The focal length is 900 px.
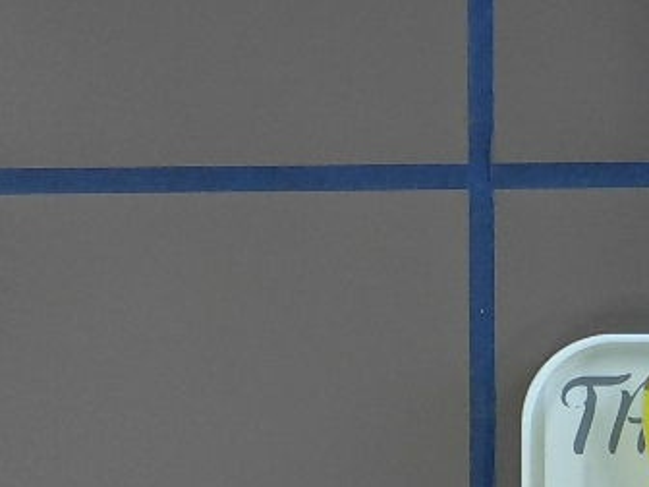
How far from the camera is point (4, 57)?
0.354 metres

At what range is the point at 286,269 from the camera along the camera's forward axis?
35.2 centimetres

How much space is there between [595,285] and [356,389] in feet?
0.335

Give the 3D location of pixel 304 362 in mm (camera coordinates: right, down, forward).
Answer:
(-8, 47, 352)

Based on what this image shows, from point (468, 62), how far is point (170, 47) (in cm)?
11.5

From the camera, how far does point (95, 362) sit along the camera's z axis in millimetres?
355

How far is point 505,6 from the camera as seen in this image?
0.347 meters

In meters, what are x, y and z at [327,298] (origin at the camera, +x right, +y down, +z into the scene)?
(0.001, 0.022, 0.351)

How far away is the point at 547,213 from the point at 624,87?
0.187 feet

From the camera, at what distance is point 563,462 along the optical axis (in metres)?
0.347

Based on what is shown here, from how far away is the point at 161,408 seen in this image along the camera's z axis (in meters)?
0.354

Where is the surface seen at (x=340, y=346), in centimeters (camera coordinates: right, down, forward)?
(0.6, 4.1, 35.1)

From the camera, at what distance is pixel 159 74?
352 mm

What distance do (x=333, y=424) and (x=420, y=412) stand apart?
0.113 feet

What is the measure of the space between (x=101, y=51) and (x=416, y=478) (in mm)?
207

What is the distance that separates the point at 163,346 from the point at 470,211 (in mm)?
131

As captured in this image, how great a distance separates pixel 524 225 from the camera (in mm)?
348

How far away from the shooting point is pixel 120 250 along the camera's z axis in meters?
0.354
